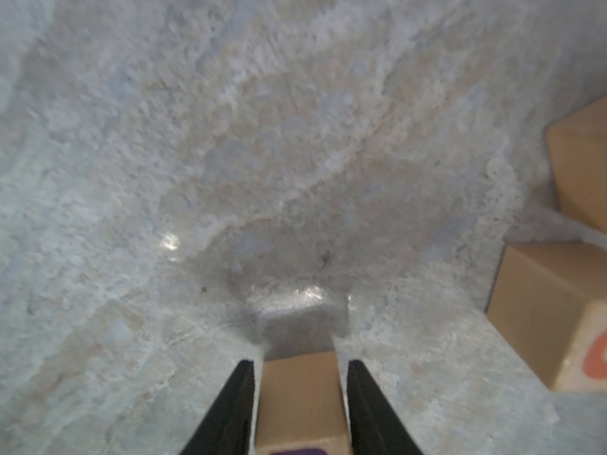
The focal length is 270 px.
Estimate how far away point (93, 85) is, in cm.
7.2
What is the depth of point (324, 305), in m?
0.100
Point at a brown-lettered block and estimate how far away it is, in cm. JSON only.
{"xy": [595, 321], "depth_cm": 6.7}
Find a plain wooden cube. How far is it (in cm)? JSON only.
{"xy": [303, 425], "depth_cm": 7.9}
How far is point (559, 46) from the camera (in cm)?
7.1
